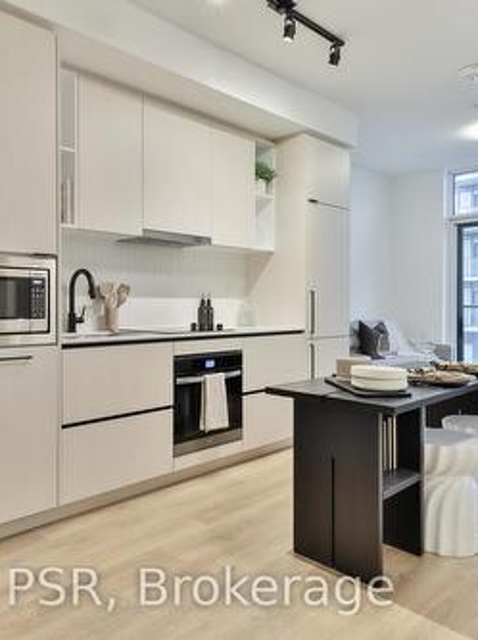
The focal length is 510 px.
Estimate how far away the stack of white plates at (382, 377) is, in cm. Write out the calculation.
Opposite edges: (349, 376), (408, 379)
Actual size ~ 23.6 cm
Apparent size = sqrt((408 - 349)**2 + (379 - 376)**2) = 59 px
Distance from the camera = focal length * actual size / apparent size = 510 * 23.6 / 59 = 204.0 cm
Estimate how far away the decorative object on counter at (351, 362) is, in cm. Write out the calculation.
Opposite edges: (335, 368), (371, 361)
Actual size ~ 17.8 cm
Apparent size = sqrt((371 - 335)**2 + (368 - 361)**2) = 37 px
Distance from the camera = focal length * actual size / apparent size = 510 * 17.8 / 37 = 245.4 cm
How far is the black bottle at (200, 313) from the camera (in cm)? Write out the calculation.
Opposite edges: (201, 295), (201, 331)
Actual size ~ 26.9 cm
Apparent size = 331 - 295 = 36 px
Distance from the camera = focal length * actual size / apparent size = 510 * 26.9 / 36 = 381.1 cm
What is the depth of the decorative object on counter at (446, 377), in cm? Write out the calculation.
Opposite edges: (408, 373), (475, 379)
Actual size ~ 30.6 cm
Apparent size = sqrt((475 - 408)**2 + (379 - 373)**2) = 67 px
Distance from the camera = focal length * actual size / apparent size = 510 * 30.6 / 67 = 232.9 cm
